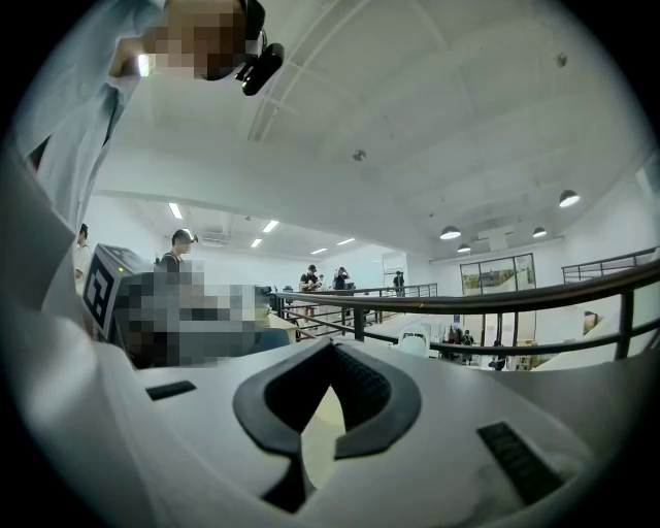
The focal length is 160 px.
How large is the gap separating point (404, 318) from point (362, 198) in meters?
3.841

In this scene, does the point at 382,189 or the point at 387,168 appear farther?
the point at 382,189

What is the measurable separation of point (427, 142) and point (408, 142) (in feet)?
1.221

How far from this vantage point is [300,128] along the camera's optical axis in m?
2.082

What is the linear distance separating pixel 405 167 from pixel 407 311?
11.286 ft

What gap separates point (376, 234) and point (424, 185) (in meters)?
1.815

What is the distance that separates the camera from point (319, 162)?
2.784 meters

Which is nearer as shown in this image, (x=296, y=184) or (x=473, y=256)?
(x=296, y=184)

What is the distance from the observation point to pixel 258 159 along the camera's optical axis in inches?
82.23

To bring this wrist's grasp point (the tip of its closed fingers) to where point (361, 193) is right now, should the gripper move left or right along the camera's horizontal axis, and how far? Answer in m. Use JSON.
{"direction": "right", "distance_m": 0.704}

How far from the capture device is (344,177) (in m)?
3.181

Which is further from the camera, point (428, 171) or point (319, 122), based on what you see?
point (428, 171)

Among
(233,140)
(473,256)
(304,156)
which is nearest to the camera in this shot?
(233,140)

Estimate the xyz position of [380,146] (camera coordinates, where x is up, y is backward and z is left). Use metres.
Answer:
(2.147, -2.509, -0.912)

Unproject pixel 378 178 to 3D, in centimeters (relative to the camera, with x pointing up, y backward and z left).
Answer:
(194.1, -339.8, -112.4)

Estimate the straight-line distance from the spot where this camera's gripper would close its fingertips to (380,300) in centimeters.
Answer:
85.2

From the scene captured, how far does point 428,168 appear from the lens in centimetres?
289.6

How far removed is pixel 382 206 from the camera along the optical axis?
12.838 feet

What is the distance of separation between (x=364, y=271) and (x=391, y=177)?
134.31 inches

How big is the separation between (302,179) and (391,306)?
8.529 feet

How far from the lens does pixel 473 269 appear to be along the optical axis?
17.380ft

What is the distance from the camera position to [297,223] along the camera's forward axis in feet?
8.324

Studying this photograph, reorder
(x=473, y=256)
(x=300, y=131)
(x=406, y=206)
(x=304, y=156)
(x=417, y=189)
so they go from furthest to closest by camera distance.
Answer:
(x=473, y=256) > (x=406, y=206) > (x=417, y=189) > (x=304, y=156) > (x=300, y=131)

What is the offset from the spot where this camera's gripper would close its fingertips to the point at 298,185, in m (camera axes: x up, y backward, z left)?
(1.370, -2.443, 0.576)

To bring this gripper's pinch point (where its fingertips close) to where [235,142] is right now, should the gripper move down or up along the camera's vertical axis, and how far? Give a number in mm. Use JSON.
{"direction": "up", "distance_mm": 1866}

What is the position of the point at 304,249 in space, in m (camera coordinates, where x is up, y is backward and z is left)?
(0.478, -6.621, 1.164)

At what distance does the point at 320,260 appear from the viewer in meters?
7.061
